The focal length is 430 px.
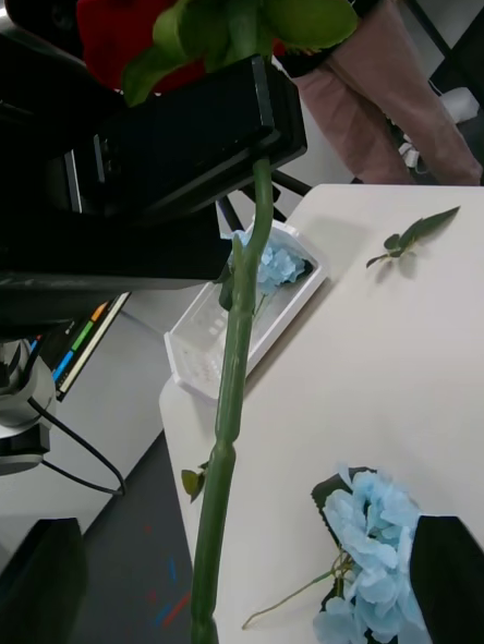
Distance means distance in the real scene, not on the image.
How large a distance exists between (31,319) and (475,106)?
2410 millimetres

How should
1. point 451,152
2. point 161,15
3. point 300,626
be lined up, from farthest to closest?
point 451,152 > point 300,626 > point 161,15

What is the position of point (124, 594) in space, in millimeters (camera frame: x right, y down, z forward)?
(-607, 1411, 2200)

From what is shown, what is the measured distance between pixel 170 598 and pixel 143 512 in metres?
0.68

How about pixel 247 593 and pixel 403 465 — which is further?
pixel 247 593

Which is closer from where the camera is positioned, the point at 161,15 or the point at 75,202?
the point at 161,15

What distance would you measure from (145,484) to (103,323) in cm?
118.3

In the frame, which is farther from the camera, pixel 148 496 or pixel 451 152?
pixel 148 496

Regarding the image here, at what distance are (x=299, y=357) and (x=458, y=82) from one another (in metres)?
2.19

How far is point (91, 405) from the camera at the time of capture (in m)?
2.65

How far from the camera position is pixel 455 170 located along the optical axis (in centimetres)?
163.7

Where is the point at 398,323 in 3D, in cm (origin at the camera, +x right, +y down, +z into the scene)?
(22.2, 0.1, 60.9)

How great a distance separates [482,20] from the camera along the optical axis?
7.870ft

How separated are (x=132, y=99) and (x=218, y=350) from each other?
88.5 cm

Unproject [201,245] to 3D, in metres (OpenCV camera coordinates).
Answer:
(-0.017, -0.032, 0.177)

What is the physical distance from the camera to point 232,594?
571mm

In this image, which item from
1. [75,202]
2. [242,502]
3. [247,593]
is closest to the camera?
[75,202]

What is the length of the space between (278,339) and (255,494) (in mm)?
305

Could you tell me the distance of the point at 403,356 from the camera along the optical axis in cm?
56.7

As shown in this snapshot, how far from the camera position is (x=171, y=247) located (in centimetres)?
16.3

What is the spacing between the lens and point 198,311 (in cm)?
102.4

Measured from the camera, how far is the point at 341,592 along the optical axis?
1.303ft

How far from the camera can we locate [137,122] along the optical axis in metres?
0.12
